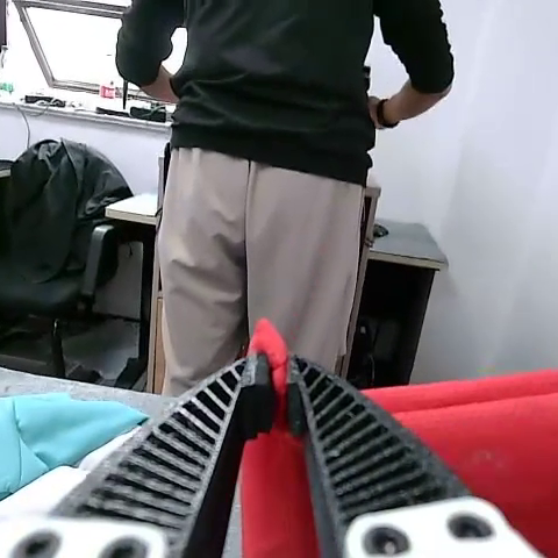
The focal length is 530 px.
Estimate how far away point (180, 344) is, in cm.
89.0
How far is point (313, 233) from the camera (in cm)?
82.4
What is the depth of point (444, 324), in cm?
166.1
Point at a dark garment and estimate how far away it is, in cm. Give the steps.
Pixel: (65, 183)
Endpoints: (14, 266), (92, 149)
Apparent span = sqrt((92 - 14)**2 + (266 - 149)**2) = 141 px
Real span ~ 45.0 cm
Depth = focal length * real span / apparent span = 530 * 45.0 / 141 = 169.1 cm
